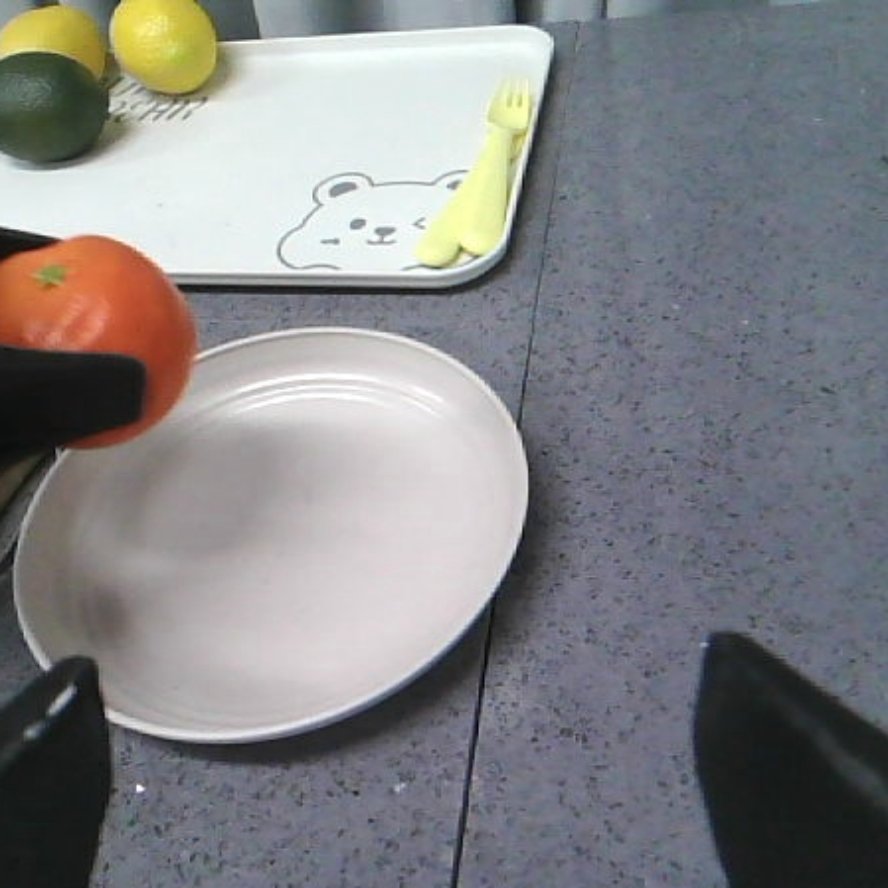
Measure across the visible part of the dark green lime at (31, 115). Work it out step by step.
Actual size: about 6.8 cm
Edges: (12, 156), (61, 56)
Size in pixels = sqrt((61 - 12)^2 + (156 - 56)^2) = 111 px
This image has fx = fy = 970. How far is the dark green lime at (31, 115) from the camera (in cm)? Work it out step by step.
Depth = focal length * actual size / size in pixels = 970 * 6.8 / 111 = 59.4 cm
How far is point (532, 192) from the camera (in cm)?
53.0
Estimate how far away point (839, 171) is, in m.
0.50
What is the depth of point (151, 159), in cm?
61.9
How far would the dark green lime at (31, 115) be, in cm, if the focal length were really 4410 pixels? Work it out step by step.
Depth = focal length * actual size / size in pixels = 4410 * 6.8 / 111 = 270.2 cm
